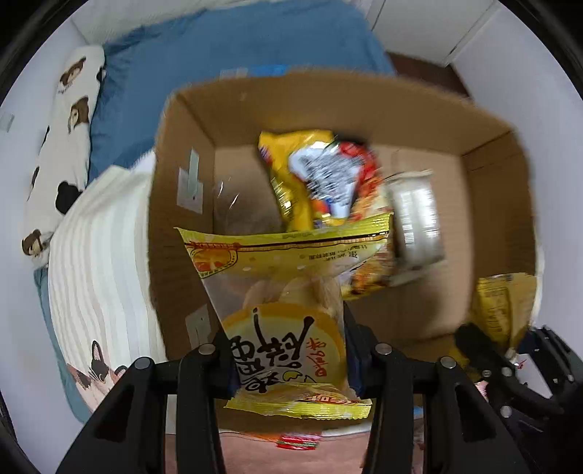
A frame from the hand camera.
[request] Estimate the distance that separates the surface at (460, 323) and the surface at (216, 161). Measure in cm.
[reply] Around 35.8 cm, point to point.
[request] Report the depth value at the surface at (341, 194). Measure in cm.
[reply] The surface at (341, 194) sits about 18.0 cm away.
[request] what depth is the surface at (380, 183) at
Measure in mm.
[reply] I'd say 189 mm.
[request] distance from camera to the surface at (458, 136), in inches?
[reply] The camera is 6.8 in from the surface at (458, 136).
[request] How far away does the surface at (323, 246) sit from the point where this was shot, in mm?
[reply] That's 76 mm.
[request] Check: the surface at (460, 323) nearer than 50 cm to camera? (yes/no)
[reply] yes
